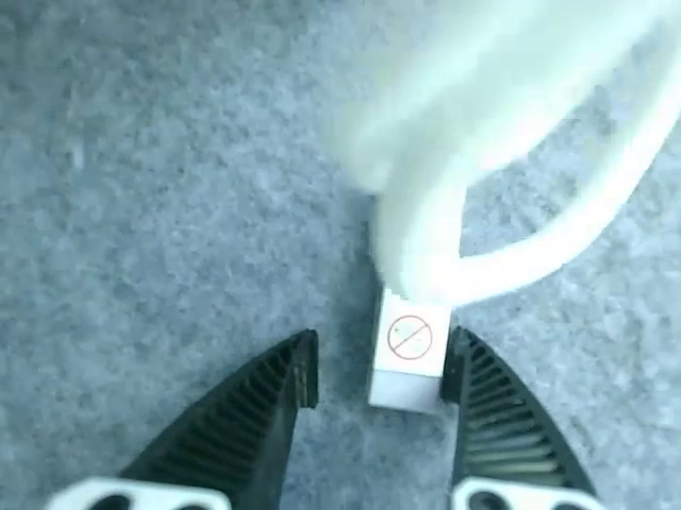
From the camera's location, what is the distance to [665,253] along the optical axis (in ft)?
0.41

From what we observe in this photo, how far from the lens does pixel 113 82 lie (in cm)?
12.5

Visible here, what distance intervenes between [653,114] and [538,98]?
3.2 cm

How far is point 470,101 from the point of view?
0.12 metres

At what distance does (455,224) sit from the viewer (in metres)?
0.12

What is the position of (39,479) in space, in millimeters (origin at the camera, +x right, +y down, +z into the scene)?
(-78, 56, 119)

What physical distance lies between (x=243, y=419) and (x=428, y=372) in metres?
0.04

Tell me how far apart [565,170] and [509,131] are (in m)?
0.02

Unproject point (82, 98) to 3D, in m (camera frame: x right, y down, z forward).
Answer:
(-0.070, -0.041, 0.124)

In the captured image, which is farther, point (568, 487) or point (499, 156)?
point (499, 156)

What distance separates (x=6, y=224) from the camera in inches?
4.80

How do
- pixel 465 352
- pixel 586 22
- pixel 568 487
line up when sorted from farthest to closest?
pixel 586 22, pixel 465 352, pixel 568 487

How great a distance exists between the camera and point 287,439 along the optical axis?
0.340 feet

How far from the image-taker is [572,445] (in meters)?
0.12

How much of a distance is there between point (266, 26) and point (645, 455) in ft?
0.48

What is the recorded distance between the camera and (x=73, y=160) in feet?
0.40

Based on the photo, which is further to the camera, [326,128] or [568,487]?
[326,128]

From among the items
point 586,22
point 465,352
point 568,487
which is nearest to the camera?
point 568,487

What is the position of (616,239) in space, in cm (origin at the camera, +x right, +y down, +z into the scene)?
(6.8, -0.4, 12.5)

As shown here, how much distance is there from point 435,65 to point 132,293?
0.10 m

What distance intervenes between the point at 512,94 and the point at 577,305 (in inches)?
2.25

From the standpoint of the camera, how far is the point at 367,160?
12.4 centimetres

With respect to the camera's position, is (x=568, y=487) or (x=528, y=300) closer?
(x=568, y=487)
